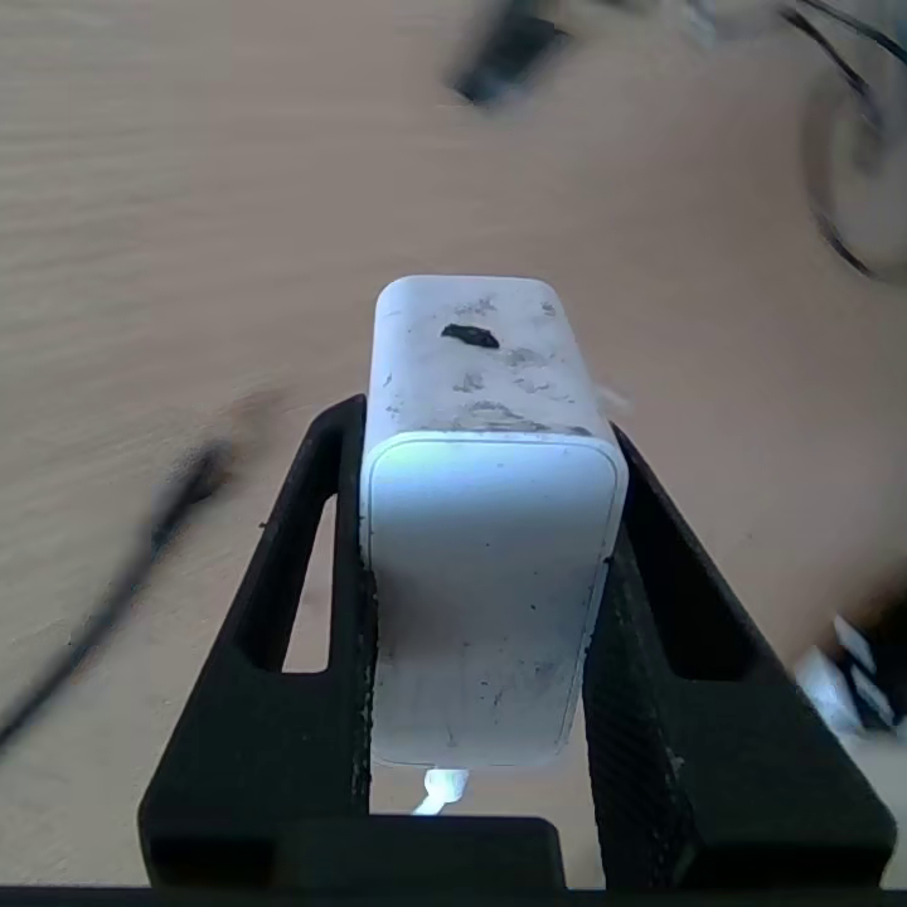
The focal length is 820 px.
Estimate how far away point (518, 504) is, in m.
0.10
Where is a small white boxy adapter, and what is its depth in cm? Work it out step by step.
Pixel: (496, 470)
Edges: (362, 522), (619, 522)
Apparent size = 619 - 362 = 257 px
Actual size ≈ 3.1 cm
Distance = focal length · actual size / apparent size = 820 · 3.1 / 257 = 9.9 cm
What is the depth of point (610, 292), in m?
0.37
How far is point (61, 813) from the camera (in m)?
0.22
